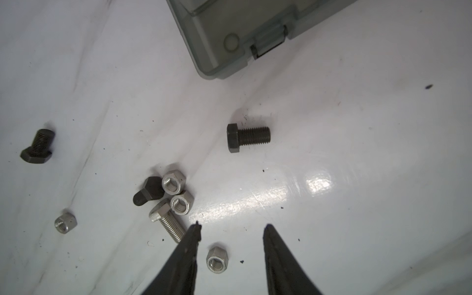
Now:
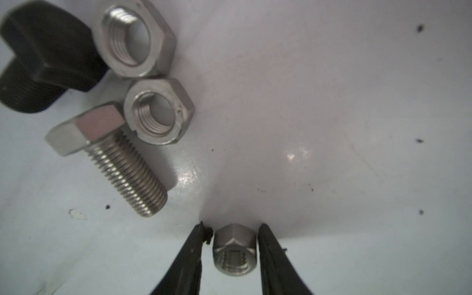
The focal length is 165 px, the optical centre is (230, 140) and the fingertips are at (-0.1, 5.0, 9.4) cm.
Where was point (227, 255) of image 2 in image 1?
[214, 263]
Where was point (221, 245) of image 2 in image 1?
[210, 256]
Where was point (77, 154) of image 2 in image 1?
[156, 221]
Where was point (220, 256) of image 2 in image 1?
[211, 263]
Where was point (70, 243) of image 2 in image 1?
[146, 258]
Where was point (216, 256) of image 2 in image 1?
[207, 262]
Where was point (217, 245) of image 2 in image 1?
[208, 256]
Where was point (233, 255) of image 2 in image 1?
[216, 262]
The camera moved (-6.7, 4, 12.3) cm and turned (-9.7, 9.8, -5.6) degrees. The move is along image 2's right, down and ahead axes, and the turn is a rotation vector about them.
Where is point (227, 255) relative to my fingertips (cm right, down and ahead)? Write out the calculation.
Same point in image 1: (214, 263)
Lens distortion: small
With the camera's turn undone = (214, 263) rotated by (9.7, -9.8, 5.6) degrees = (178, 224)
Disparity in x = 178 - 227 = -49 px
Pixels from centre = 178 - 230 = -52 px
Depth = (focal length * move right - pixels from centre * move ahead) / disparity = (165 * (-6.7) - (-52) * 12.3) / (-49) = (-1105.5 - (-639.6)) / (-49) = -465.9 / (-49) = 9.5 cm
Right of the camera ≈ -0.2 cm
Down from the camera ≈ 6.2 cm
Offset = (right, down, depth) - fingertips = (-0.2, 6.2, 9.5) - (-0.1, 5.0, 9.4) = (-0.1, 1.2, 0.1) cm
Is that point where the fingertips would close? maybe
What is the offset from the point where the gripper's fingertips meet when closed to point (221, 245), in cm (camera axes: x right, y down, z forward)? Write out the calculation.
Same point in image 1: (210, 256)
Lens distortion: small
With the camera's turn undone = (210, 256) rotated by (9.7, -9.8, 5.6) degrees = (174, 218)
Disparity in x = 174 - 221 = -47 px
Pixels from centre = 174 - 230 = -56 px
Depth = (focal length * move right - pixels from centre * move ahead) / disparity = (165 * (-6.7) - (-56) * 12.3) / (-47) = (-1105.5 - (-688.8)) / (-47) = -416.7 / (-47) = 8.9 cm
Right of the camera ≈ -0.4 cm
Down from the camera ≈ 5.4 cm
Offset = (right, down, depth) - fingertips = (-0.4, 5.4, 8.9) - (-0.1, 5.0, 9.4) = (-0.3, 0.4, -0.5) cm
Is that point where the fingertips would close? yes
